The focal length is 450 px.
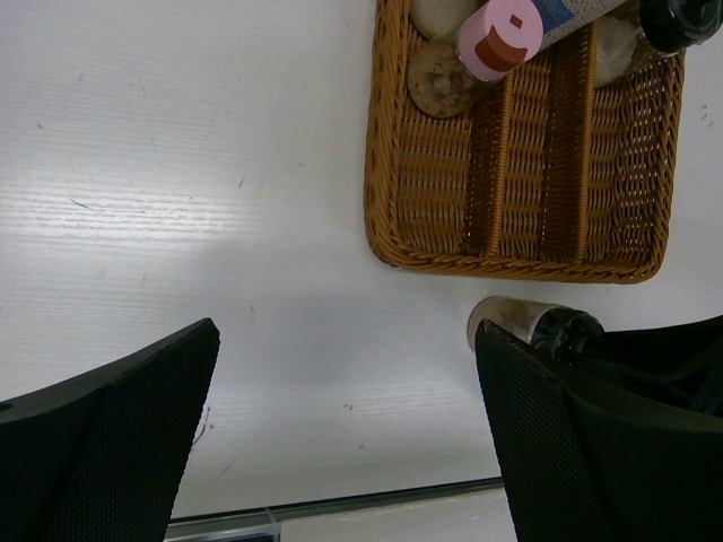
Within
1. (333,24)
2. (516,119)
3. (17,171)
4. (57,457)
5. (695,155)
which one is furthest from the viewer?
(695,155)

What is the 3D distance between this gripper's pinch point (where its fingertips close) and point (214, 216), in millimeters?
235

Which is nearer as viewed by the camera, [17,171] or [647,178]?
[17,171]

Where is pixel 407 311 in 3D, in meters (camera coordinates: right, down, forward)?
(0.042, 0.033, 0.405)

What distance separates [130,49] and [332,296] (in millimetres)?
241

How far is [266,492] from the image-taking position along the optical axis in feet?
1.234

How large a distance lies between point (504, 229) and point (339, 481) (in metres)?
0.278

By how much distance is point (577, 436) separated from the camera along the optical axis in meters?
0.076

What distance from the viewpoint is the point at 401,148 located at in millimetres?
384

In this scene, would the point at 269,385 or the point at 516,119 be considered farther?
the point at 516,119

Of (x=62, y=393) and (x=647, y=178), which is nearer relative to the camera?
(x=62, y=393)

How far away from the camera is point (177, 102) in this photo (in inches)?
13.15

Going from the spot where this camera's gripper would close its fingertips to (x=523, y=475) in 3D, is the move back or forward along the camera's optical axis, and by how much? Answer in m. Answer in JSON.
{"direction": "back", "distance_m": 0.047}

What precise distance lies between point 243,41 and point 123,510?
0.348 metres

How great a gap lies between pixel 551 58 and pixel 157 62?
0.357m

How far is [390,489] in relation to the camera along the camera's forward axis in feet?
1.354

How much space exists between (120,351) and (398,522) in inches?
11.33

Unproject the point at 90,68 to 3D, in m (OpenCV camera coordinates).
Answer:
(-0.194, -0.148, 0.314)

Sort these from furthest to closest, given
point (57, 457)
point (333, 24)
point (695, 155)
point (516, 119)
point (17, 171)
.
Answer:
1. point (695, 155)
2. point (516, 119)
3. point (333, 24)
4. point (17, 171)
5. point (57, 457)

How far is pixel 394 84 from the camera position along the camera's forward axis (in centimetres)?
32.3

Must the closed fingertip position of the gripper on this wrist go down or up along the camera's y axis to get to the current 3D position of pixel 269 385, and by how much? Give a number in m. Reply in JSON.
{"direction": "down", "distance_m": 0.076}

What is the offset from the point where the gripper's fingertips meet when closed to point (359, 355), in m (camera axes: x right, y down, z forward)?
(0.005, 0.054, 0.244)

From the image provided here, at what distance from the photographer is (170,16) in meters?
0.328

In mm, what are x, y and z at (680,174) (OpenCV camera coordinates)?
(366, -115, 503)

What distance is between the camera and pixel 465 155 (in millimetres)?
408

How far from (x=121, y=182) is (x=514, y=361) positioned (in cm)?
31.9

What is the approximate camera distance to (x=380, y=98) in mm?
351
